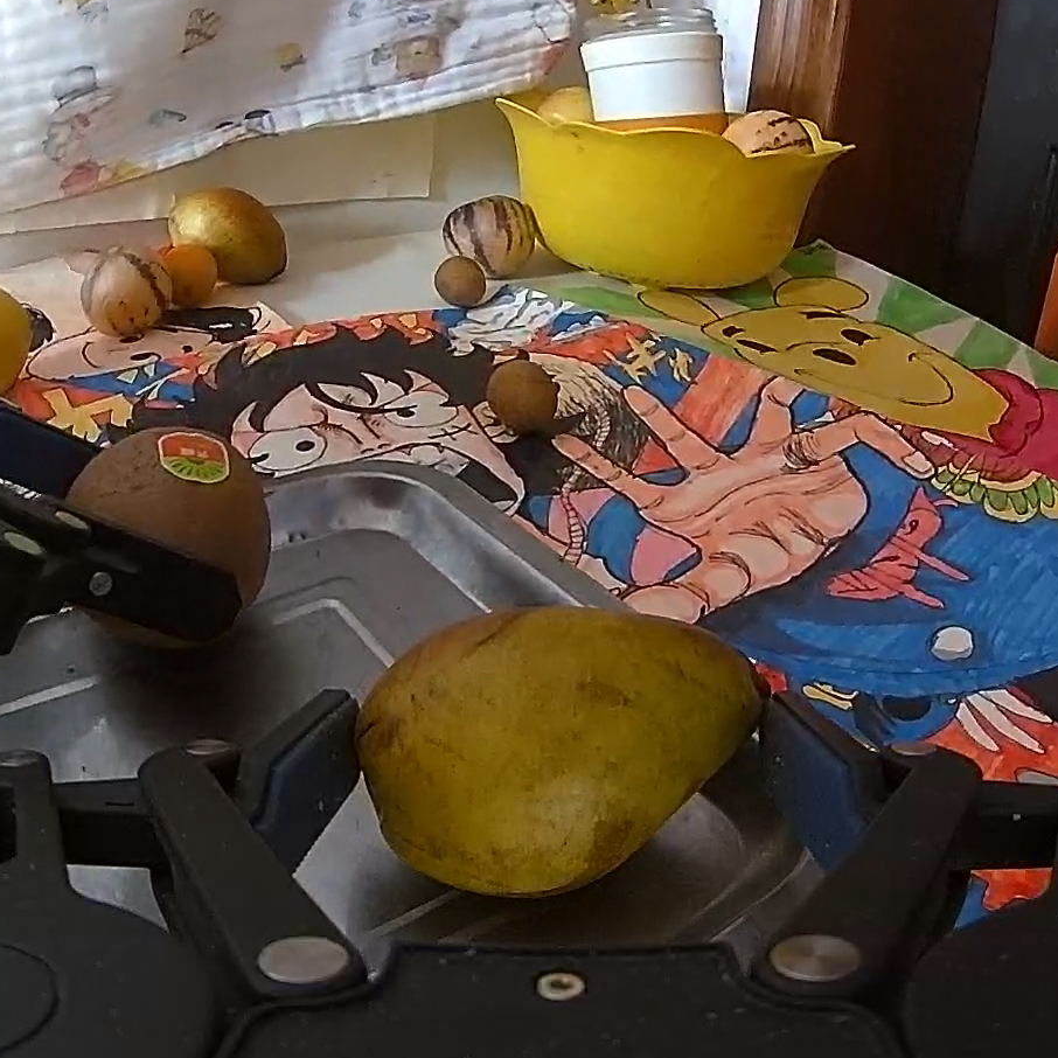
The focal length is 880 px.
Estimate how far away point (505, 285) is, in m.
0.477
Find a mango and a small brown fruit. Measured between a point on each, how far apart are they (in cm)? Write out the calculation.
Mango: at (528, 744), depth ~ 12.1 cm
Small brown fruit: at (126, 291), depth ~ 38.1 cm
Offset in the image plane ~ 24.8 cm
Depth offset = 38.1 - 12.1 = 26.0 cm
Straight-line distance = sqrt(offset in the image plane**2 + depth offset**2) = sqrt(24.8**2 + 26.0**2) = 35.9 cm
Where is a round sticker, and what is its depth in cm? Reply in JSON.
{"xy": [190, 454], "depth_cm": 20.8}
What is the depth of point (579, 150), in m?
0.457
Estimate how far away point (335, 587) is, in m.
0.246
